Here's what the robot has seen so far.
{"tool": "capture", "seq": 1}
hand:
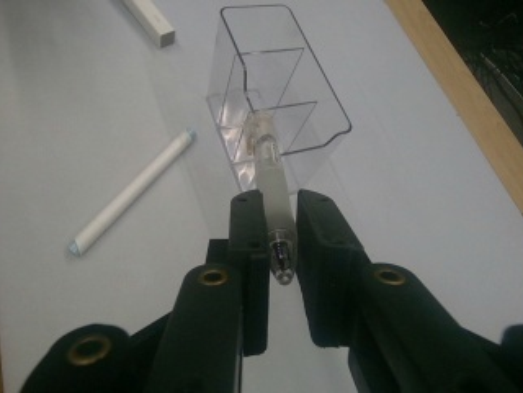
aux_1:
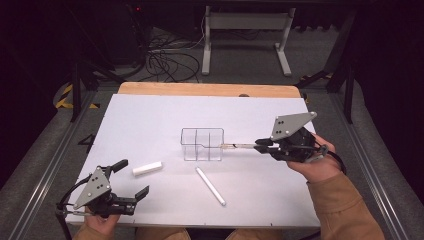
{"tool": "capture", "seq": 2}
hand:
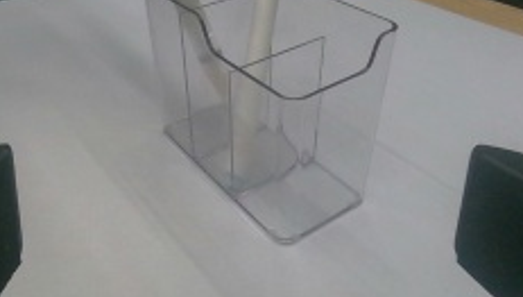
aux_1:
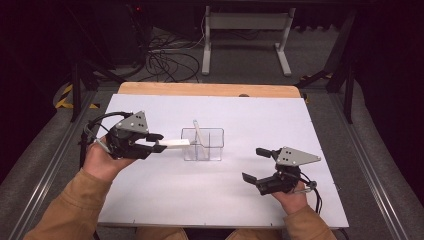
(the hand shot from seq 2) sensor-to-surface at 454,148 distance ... 32 cm.
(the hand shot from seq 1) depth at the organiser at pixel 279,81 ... 31 cm.
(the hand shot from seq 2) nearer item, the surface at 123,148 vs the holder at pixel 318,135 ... The holder at pixel 318,135.
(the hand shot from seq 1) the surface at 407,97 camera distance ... 44 cm.
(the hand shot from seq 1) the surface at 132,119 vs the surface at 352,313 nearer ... The surface at 352,313.
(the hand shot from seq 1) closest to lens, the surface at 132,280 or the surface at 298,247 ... The surface at 298,247.
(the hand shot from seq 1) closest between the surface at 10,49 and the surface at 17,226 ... The surface at 17,226.
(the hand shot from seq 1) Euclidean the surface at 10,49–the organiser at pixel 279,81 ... 26 cm.
